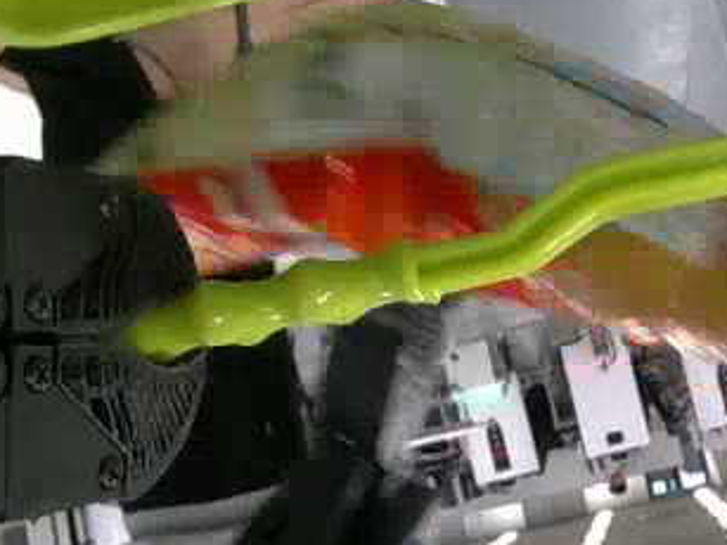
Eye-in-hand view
Query: Estimate how far from the lens the spot at pixel (17,207) is. I need it in cm.
Result: 16.2
Query: checking depth order, the spot at (114,3) or the spot at pixel (211,197) nearer the camera?
Result: spot at pixel (211,197)
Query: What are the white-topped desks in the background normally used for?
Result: Working at
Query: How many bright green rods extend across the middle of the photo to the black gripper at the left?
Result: There is one bright green rod extending to the gripper.
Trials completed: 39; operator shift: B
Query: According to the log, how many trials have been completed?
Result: The log states that 39 trials have been completed.
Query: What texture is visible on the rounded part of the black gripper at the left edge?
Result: It has a pattern of thin, closely spaced ridges.
